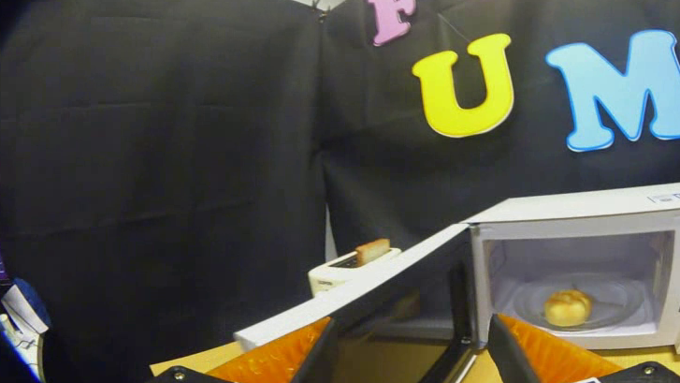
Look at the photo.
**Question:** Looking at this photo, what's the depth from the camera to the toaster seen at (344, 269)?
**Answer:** The camera sees the toaster seen at (344, 269) at a depth of 51.9 centimeters.

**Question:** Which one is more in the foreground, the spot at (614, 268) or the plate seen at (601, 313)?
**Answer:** Out of the spot at (614, 268) and the plate seen at (601, 313), closest to the camera is the plate seen at (601, 313).

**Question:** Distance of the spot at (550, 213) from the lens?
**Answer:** The z-distance from the camera to the spot at (550, 213) is 31.1 centimeters.

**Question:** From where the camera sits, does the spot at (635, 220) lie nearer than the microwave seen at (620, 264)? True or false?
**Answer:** true

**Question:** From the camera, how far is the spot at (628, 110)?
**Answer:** From the lens, the spot at (628, 110) is about 39.0 centimeters away.

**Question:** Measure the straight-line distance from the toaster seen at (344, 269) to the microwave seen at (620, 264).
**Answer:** Measured point to point, the toaster seen at (344, 269) and the microwave seen at (620, 264) are 52.0 centimeters apart.

